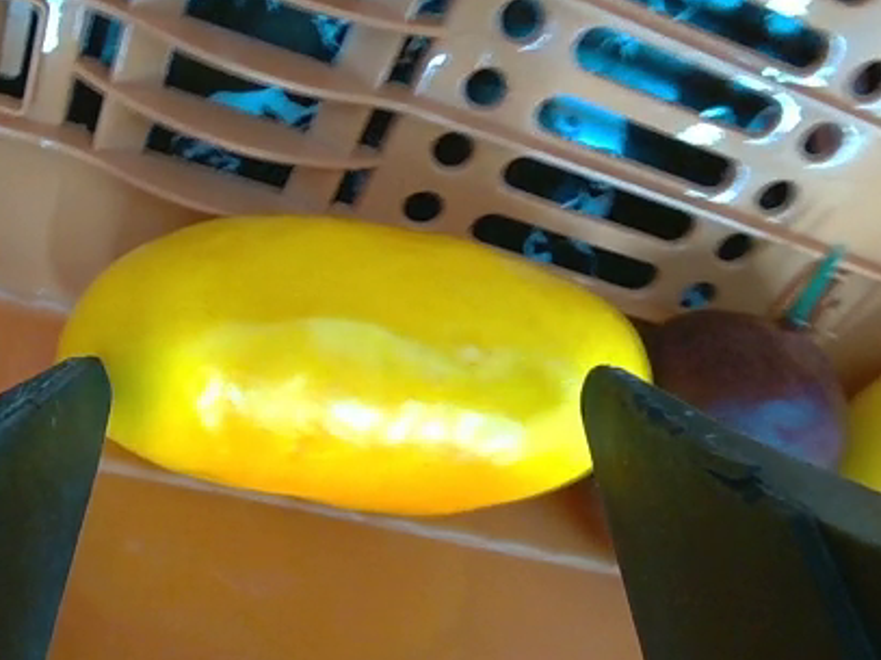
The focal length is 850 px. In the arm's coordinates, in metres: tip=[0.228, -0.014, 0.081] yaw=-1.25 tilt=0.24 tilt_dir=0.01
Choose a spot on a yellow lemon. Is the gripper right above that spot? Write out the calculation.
Yellow lemon: at (332, 360)
Where the gripper would land: (345, 379)
Offset right in the picture ~ -0.003 m
Offset up in the picture ~ 0.004 m
Picture right, in the arm's axes = (cos(yaw), sin(yaw)) = (cos(-1.25), sin(-1.25)) = (0.315, -0.949)
Picture up, in the arm's axes = (-sin(yaw), cos(yaw)) = (0.949, 0.315)
Move = offset right * picture right + offset up * picture up = -0.003 * (0.315, -0.949) + 0.004 * (0.949, 0.315) = (0.003, 0.004) m
Goal = tip + move = (0.228, -0.014) + (0.003, 0.004) = (0.231, -0.010) m
Distance to move = sqrt(0.003**2 + 0.004**2) = 0.005 m
Lined up (within 0.02 m)? 0.005 < 0.02, so yes
